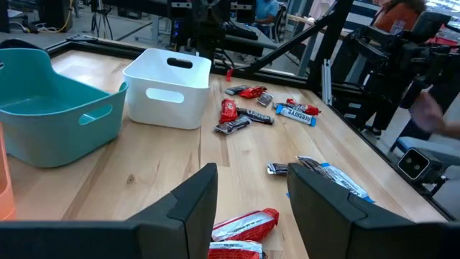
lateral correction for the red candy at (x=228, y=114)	left
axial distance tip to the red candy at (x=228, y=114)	33 cm
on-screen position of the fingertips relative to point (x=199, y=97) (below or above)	below
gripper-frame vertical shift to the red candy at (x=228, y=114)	7 cm down
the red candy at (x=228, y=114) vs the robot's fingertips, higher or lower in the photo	higher
